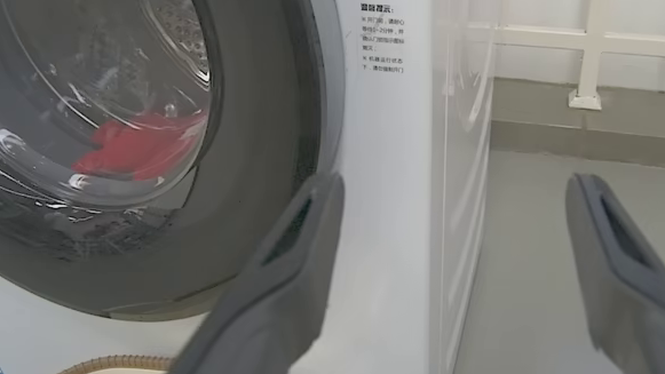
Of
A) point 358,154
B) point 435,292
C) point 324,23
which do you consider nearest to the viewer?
point 324,23

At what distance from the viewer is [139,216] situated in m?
0.521

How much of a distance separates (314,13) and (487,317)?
596mm

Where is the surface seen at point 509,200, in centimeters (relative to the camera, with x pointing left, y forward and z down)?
(-33.9, 105.2, 2.7)

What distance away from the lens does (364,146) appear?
0.417 meters

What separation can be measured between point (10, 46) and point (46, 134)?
9.6 centimetres

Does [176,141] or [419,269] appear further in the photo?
[176,141]

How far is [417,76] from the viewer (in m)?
0.374

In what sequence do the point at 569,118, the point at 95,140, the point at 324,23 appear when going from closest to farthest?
1. the point at 324,23
2. the point at 95,140
3. the point at 569,118

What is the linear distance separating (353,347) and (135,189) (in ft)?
0.792

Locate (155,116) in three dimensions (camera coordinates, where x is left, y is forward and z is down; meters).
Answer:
(0.170, 0.579, -0.071)

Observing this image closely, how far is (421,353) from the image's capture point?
1.663 feet

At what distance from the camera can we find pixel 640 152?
1.128 m

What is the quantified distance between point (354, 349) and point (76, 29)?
0.396 metres

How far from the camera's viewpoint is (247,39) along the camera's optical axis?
36.4cm

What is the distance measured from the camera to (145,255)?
0.507m

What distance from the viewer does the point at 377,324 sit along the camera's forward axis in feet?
1.660

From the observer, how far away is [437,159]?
0.428 meters

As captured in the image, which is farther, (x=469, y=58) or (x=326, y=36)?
(x=469, y=58)

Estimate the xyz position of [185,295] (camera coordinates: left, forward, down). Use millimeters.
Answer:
(117, 496, 87)

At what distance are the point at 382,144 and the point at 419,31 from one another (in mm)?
90

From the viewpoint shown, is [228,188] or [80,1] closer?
[228,188]

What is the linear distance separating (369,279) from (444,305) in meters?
0.127
